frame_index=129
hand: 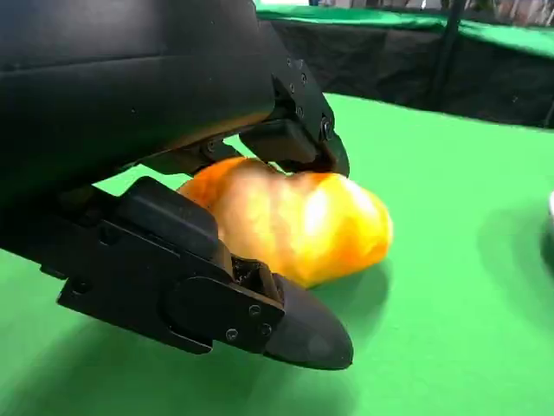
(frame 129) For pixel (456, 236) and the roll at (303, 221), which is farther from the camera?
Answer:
Pixel (456, 236)
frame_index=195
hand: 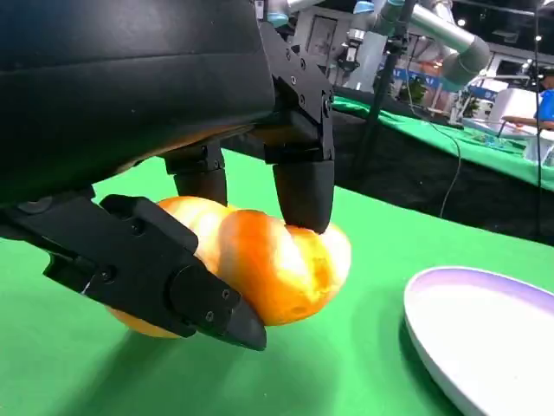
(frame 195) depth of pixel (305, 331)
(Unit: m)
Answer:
0.227 m
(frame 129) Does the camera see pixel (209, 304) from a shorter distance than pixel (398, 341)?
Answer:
Yes
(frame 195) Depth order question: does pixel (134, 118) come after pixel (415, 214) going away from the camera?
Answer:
No
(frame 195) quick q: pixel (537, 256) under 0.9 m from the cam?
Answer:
Yes
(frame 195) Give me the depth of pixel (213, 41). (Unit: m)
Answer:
0.073 m
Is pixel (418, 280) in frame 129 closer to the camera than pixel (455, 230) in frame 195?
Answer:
Yes
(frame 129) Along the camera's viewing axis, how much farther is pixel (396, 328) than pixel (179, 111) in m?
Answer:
0.079 m
